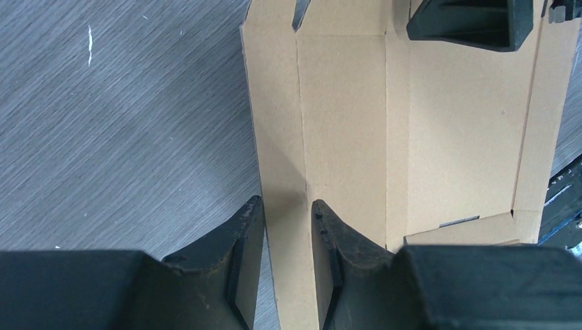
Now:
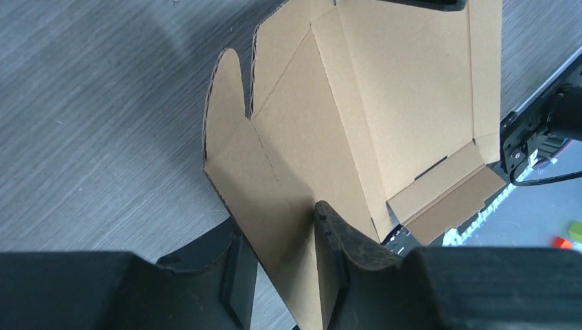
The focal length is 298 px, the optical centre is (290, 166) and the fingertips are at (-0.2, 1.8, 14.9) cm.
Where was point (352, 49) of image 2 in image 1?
[413, 71]
